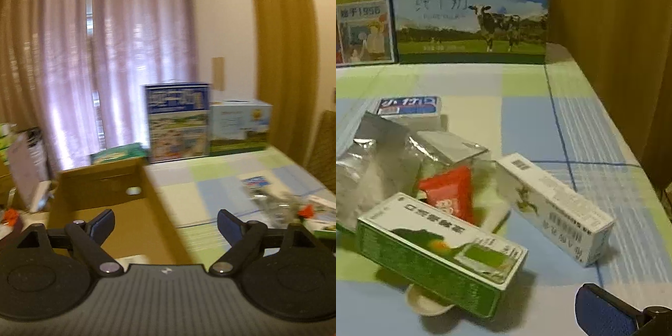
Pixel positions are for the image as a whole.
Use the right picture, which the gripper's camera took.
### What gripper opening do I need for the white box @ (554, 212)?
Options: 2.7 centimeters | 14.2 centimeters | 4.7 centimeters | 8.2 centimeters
4.7 centimeters

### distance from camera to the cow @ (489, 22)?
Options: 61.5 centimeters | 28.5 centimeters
61.5 centimeters

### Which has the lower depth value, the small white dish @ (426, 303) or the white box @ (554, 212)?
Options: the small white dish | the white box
the small white dish

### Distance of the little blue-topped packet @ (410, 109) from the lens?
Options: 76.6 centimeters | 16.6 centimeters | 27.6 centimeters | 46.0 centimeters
46.0 centimeters

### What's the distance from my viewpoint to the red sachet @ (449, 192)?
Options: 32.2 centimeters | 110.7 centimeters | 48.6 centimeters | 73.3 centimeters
32.2 centimeters

